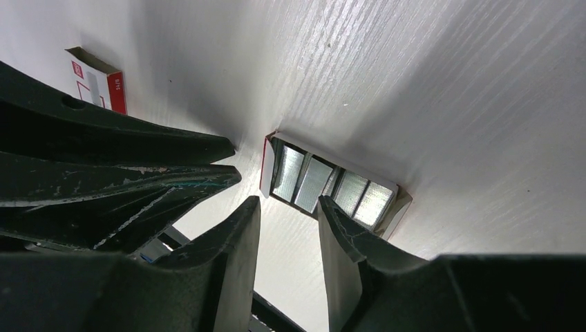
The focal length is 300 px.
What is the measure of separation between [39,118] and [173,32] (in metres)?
0.075

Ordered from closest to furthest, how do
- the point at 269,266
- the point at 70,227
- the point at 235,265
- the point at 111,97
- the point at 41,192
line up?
the point at 235,265
the point at 41,192
the point at 70,227
the point at 111,97
the point at 269,266

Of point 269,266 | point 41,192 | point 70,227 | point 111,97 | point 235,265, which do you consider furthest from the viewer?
point 269,266

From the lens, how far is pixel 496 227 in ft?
0.420

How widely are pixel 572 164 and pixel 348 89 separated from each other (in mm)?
83

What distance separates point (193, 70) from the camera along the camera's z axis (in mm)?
164

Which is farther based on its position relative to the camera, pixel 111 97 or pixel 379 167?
pixel 111 97

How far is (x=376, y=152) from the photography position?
0.450ft

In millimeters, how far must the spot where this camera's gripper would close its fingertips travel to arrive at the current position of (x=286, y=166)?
19

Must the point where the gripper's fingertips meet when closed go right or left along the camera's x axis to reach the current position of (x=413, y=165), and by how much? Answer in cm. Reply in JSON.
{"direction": "right", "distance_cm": 5.5}

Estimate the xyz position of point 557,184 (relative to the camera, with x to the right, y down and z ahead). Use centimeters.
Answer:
(9.7, 0.6, 10.8)

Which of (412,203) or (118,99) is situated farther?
(118,99)

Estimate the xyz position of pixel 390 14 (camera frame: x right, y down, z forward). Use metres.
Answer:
(0.035, -0.054, 0.105)

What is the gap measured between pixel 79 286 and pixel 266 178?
0.134m

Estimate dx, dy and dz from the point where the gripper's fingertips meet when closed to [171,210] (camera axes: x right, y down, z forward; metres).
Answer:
(-0.065, 0.008, 0.017)

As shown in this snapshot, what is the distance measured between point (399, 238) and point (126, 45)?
195 mm

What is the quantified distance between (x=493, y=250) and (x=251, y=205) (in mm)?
111

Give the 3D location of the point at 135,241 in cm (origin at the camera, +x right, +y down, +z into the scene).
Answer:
(-8.4, 4.0, 16.0)

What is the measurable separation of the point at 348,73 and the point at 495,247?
102 millimetres

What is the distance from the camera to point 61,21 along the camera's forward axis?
19.8cm

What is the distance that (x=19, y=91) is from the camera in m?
0.121

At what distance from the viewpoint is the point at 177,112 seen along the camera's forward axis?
19.0 cm

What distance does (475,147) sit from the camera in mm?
115

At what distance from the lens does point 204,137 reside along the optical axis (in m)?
0.166

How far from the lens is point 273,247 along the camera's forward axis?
0.720ft

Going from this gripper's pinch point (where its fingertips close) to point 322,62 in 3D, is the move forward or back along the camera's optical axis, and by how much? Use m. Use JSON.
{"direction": "back", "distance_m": 0.023}

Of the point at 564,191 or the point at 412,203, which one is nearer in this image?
the point at 564,191
